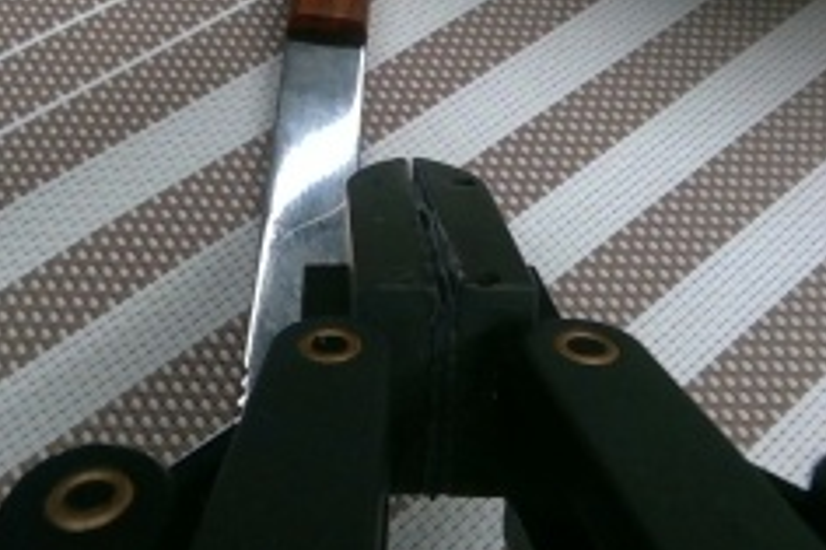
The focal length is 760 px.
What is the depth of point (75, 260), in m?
0.110
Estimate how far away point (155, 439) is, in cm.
10.1
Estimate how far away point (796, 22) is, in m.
0.136
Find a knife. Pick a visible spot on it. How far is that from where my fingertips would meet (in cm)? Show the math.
Where the fingertips would meet: at (412, 219), depth ≈ 11.2 cm
Knife: at (320, 99), depth ≈ 12.1 cm
Ahead = object depth - fingertip depth = 12.1 - 11.2 = 0.9 cm
Right of the fingertips ≈ -1.4 cm
Down from the fingertips ≈ -1.8 cm
Total distance = sqrt(ahead^2 + right^2 + down^2) = sqrt(0.9^2 + (-1.4)^2 + (-1.8)^2) = 2.5 cm
